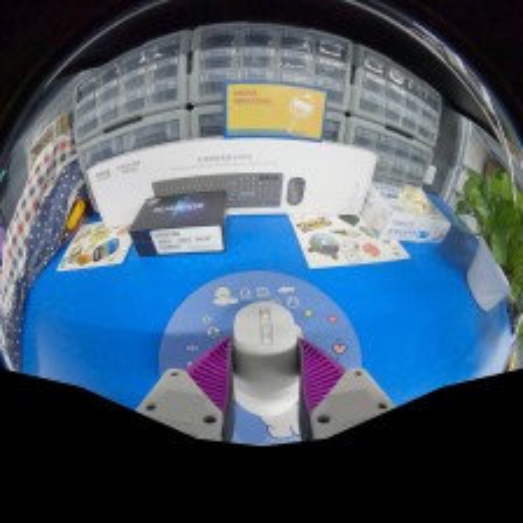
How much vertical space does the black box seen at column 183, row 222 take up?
54 mm
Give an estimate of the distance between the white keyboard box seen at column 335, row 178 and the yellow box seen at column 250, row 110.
179 mm
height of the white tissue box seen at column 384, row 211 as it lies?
68 mm
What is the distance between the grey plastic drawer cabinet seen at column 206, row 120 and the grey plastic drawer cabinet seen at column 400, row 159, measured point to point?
426 mm
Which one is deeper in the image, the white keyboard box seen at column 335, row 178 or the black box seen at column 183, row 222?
the white keyboard box
